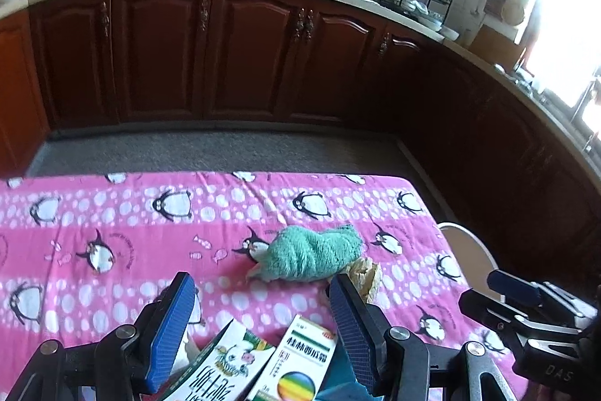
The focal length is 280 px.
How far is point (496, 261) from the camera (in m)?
0.931
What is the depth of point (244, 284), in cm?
30.0
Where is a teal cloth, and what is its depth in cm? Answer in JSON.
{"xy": [301, 255], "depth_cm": 28.2}
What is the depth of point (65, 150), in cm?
107.2
